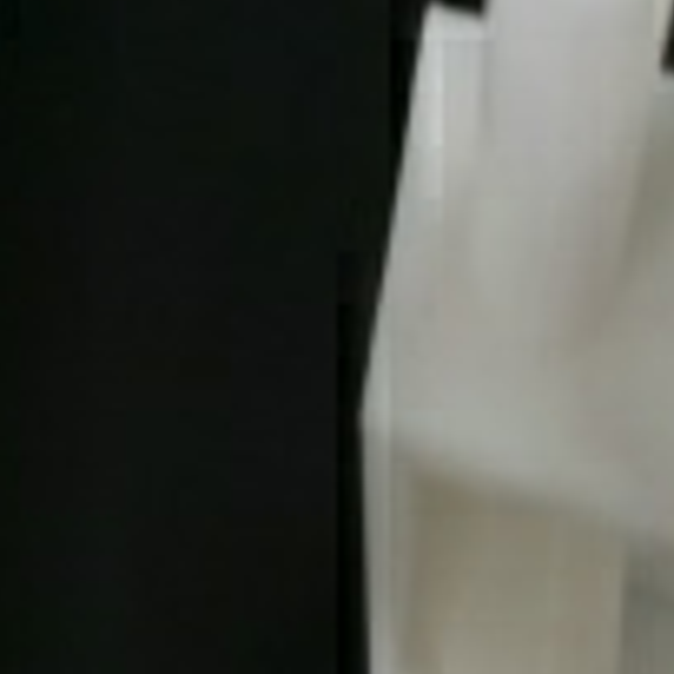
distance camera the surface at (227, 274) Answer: roughly 18.7 centimetres
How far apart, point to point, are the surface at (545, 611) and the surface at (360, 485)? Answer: roughly 4.4 centimetres
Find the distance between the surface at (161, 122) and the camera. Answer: roughly 19.7 centimetres
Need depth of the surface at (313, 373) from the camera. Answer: roughly 18.0 centimetres
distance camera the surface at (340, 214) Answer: roughly 18.9 centimetres
